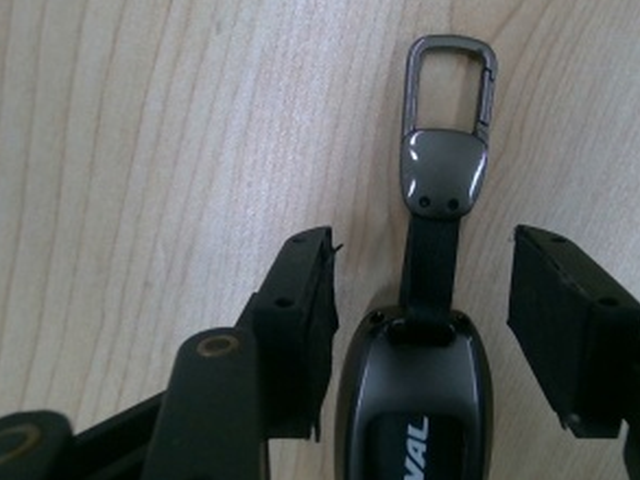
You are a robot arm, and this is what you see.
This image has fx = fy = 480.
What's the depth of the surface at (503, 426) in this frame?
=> around 13.3 centimetres
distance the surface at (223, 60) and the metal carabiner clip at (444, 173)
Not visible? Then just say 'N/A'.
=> around 6.0 centimetres
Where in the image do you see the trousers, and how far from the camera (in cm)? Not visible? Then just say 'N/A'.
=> N/A
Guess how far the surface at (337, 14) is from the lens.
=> around 11.3 centimetres
